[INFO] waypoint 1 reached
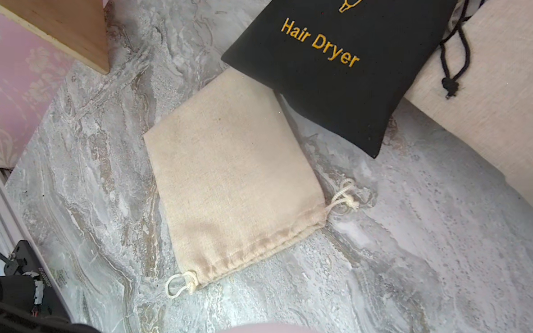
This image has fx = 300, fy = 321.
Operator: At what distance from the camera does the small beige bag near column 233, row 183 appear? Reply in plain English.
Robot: 15 in from the camera.
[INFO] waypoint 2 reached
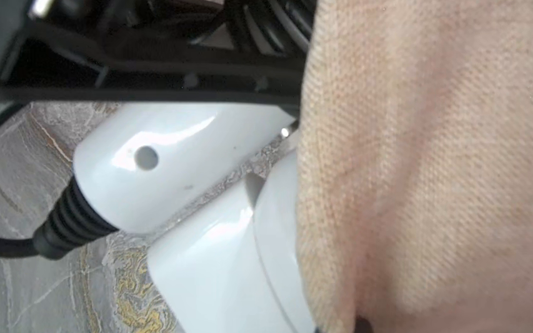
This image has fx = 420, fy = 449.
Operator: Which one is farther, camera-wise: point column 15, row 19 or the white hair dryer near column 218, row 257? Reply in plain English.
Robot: The white hair dryer near column 218, row 257 is further away.
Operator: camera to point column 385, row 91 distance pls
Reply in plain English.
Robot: 3 in or so.
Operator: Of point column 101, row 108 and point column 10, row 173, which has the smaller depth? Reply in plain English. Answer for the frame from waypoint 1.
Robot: It looks like point column 101, row 108 is nearer.
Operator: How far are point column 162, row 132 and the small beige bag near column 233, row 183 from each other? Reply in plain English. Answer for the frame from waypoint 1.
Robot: About 6 in, straight-line.
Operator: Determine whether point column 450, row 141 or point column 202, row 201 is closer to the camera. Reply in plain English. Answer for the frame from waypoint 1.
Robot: Point column 450, row 141, it seems.
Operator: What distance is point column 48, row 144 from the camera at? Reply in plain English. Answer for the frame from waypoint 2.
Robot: I'd say 12 in.
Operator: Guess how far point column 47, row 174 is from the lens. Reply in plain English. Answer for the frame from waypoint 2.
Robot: 12 in.
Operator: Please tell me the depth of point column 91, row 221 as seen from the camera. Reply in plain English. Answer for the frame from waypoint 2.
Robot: It's 5 in away.
